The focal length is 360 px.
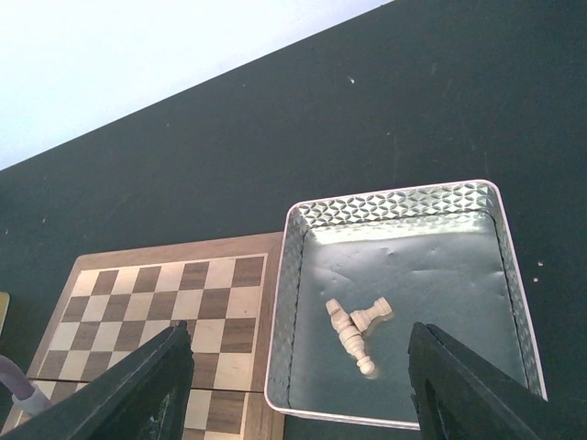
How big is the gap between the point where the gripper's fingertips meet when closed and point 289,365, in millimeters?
213

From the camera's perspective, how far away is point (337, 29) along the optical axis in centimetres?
53.5

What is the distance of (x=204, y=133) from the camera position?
52.1cm

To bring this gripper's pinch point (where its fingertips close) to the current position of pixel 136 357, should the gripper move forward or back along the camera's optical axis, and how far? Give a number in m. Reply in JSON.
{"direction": "back", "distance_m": 0.022}

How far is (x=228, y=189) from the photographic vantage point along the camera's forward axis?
0.439 m

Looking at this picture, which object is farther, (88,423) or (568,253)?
(568,253)

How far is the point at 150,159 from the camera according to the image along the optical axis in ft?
1.767

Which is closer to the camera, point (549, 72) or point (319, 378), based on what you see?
point (319, 378)

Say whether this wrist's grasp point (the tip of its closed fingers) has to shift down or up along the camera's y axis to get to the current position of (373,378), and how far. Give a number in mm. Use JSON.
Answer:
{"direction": "down", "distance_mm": 85}

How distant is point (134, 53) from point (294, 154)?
358 millimetres

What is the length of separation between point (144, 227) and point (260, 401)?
0.284 metres

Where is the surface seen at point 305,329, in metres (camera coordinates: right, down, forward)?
(0.014, 0.093, 0.308)

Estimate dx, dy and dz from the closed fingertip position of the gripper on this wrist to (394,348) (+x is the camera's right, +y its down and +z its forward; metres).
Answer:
(0.078, 0.065, 0.179)

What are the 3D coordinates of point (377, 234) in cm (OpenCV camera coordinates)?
(8.1, 1.2, 33.1)

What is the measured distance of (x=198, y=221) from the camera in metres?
0.430

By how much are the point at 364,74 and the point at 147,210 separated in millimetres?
336

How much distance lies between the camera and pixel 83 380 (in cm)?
34.2

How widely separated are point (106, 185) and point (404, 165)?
439 mm

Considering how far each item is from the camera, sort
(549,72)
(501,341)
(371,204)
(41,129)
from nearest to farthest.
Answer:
1. (501,341)
2. (371,204)
3. (549,72)
4. (41,129)

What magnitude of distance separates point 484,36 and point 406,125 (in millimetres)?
153

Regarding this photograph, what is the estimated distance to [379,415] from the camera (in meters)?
0.255

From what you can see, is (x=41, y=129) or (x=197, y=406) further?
(x=41, y=129)

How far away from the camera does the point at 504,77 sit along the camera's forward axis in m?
0.373

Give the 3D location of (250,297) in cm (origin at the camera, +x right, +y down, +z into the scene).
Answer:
(-3.5, 6.8, 32.1)

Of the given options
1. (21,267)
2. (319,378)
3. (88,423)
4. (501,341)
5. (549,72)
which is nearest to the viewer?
(88,423)

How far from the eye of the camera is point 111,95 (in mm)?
639

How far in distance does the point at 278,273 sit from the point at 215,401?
0.113 m
